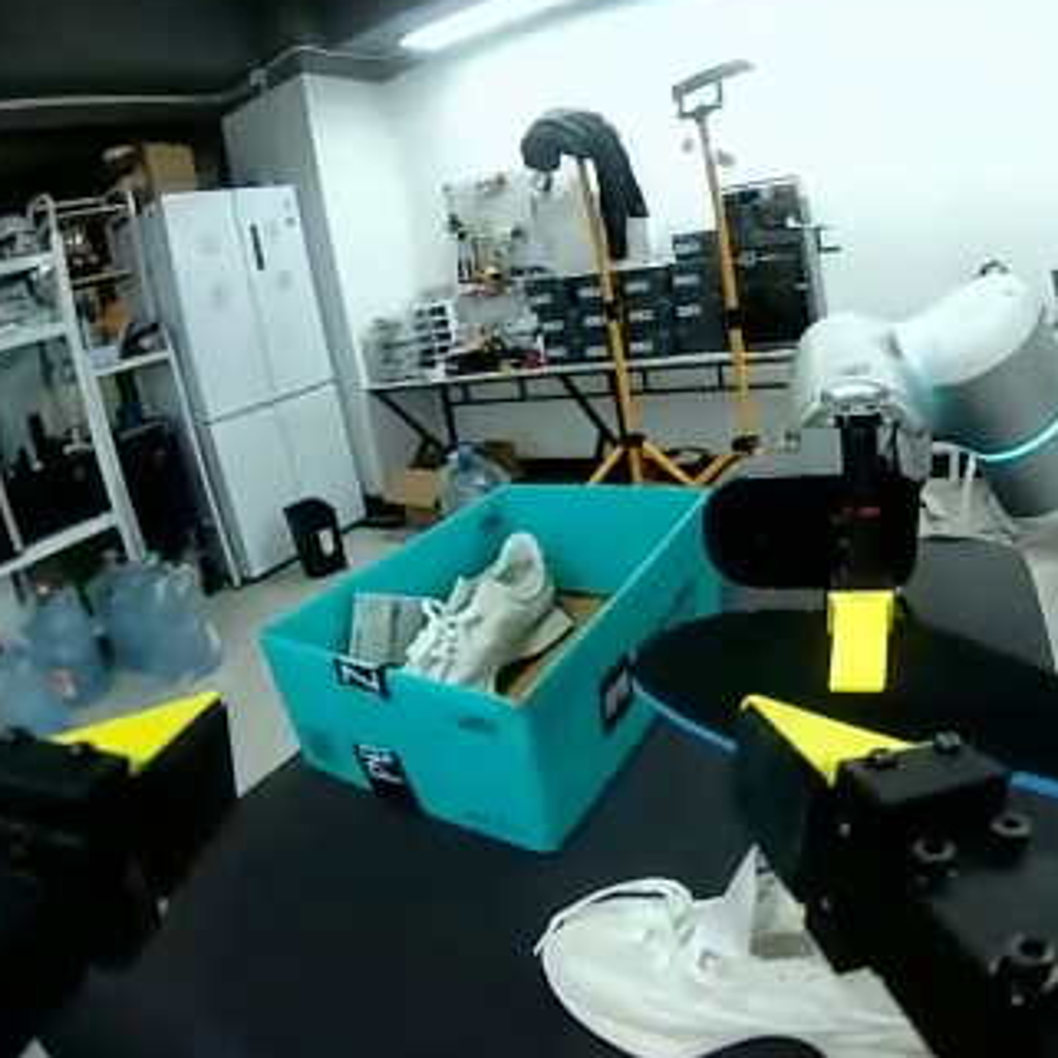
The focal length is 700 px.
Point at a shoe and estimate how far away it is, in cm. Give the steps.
Location: (499, 614)
Opposite edges: (455, 585), (515, 660)
Span in the image = sqrt((515 - 455)^2 + (660 - 585)^2) = 96 px
Real span ≈ 10.1 cm
Distance = focal length * real span / span in the image = 700 * 10.1 / 96 = 73.6 cm
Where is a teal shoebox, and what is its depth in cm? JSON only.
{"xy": [505, 769], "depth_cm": 46.1}
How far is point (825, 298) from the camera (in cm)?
283.1
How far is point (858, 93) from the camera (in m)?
2.453
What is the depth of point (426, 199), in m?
3.957
